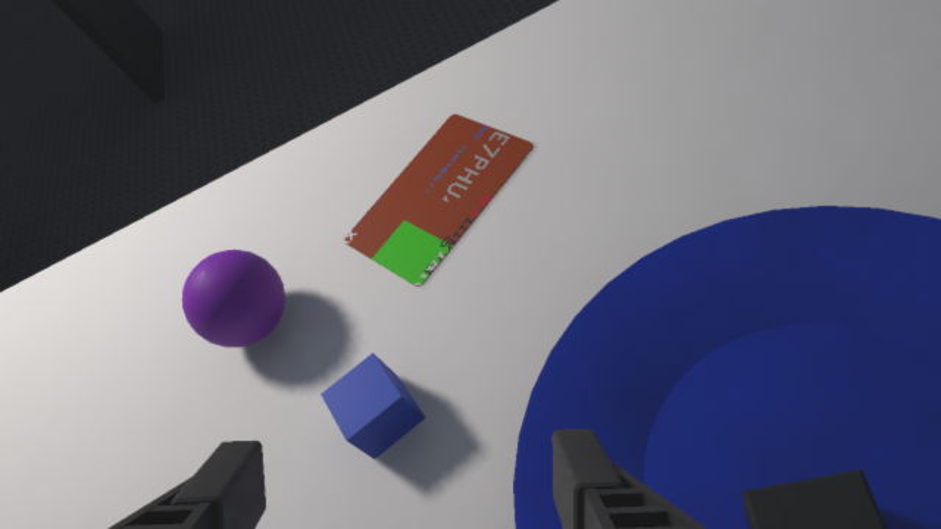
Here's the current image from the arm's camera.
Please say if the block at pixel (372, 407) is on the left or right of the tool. left
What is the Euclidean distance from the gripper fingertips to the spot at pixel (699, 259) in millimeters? 147 mm
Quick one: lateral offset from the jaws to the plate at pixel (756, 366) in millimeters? right: 108 mm
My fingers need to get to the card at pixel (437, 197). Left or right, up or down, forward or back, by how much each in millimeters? right: 2 mm, up: 48 mm, forward: 191 mm
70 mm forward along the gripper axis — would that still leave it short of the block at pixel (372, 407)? yes
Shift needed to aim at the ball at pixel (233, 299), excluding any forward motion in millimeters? left: 80 mm, up: 8 mm
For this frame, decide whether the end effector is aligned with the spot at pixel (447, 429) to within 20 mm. no
